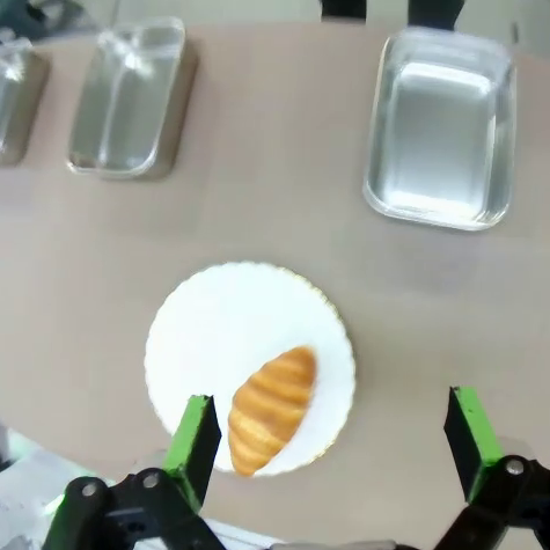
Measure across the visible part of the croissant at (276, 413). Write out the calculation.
Actual span ≈ 6.5 cm
Endpoints: (246, 383), (295, 432)
Apparent span = √((295 − 246)² + (432 − 383)²) = 69 px
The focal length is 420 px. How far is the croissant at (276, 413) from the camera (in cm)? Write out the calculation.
Depth = focal length × actual span ÷ apparent span = 420 × 6.5 ÷ 69 = 39.6 cm
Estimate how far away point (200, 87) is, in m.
0.425
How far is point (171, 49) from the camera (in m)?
0.421
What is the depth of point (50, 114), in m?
0.466
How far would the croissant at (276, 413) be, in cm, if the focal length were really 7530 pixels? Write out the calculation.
Depth = focal length × actual span ÷ apparent span = 7530 × 6.5 ÷ 69 = 709.3 cm
